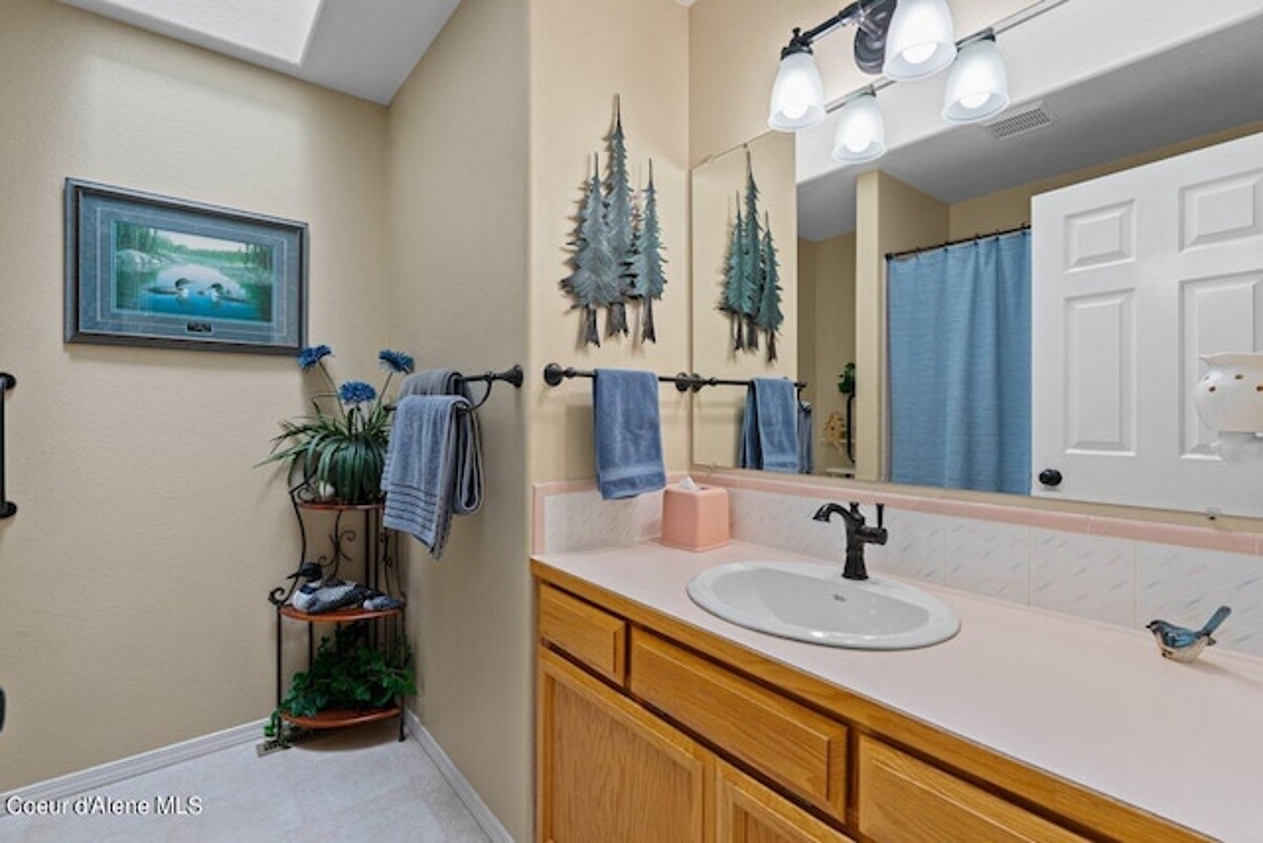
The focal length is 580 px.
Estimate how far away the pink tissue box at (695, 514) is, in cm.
161.8
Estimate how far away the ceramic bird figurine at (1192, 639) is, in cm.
85.2
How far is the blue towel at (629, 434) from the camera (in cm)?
157.3
